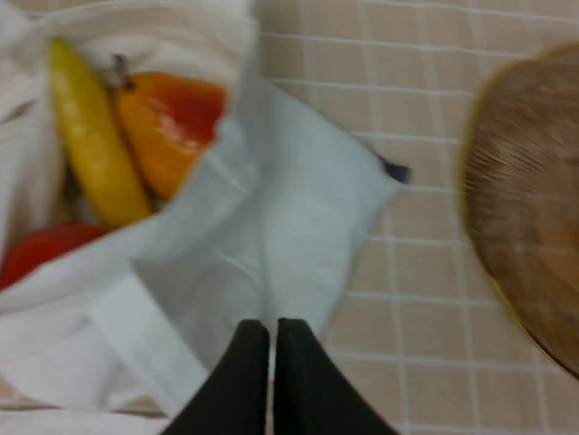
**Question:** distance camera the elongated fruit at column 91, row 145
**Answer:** Roughly 292 mm.

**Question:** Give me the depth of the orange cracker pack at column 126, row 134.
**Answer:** No orange cracker pack in view, so I can't say.

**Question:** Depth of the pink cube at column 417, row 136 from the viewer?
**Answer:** I can't spot any pink cube.

